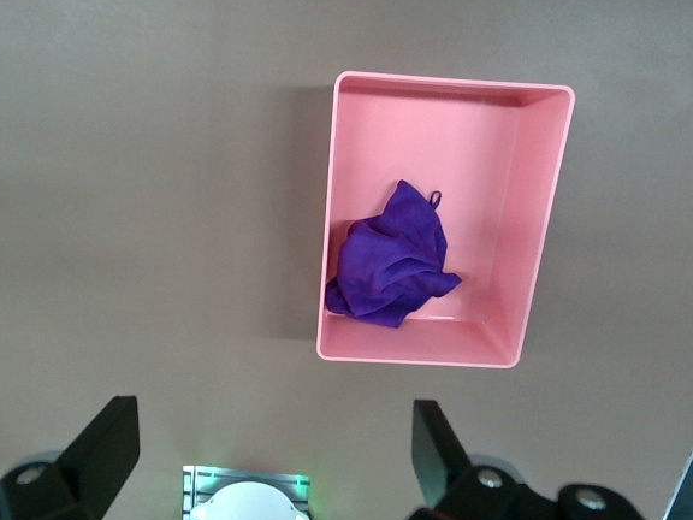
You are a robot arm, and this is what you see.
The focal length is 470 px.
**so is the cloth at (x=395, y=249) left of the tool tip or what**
No

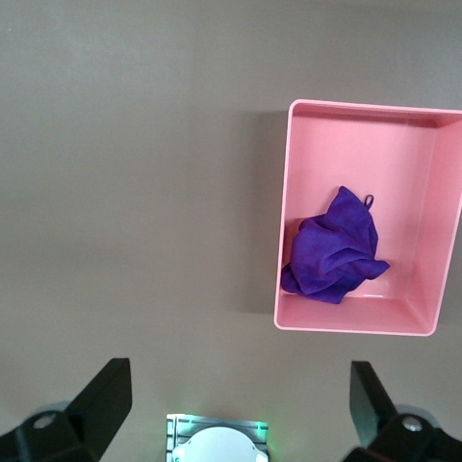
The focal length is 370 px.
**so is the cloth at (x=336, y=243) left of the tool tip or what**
No

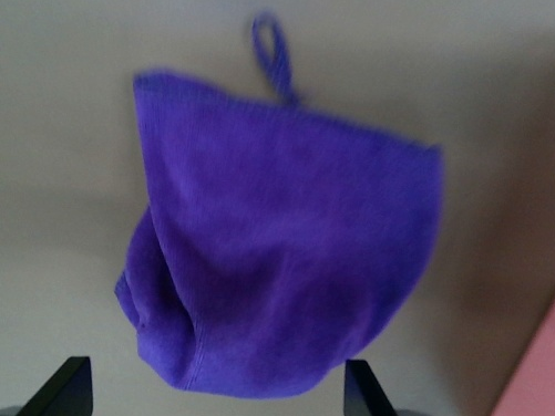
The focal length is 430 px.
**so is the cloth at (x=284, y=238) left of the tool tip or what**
No

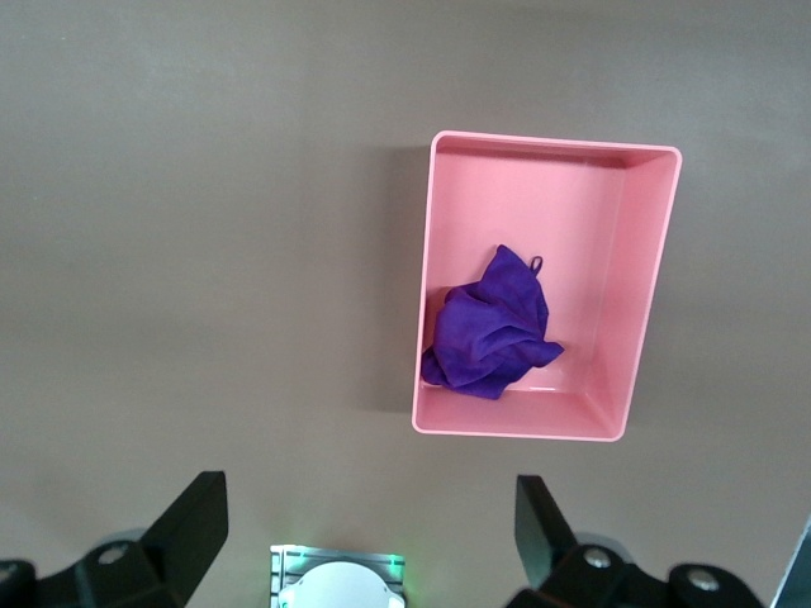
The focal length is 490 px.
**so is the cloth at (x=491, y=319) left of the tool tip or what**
No

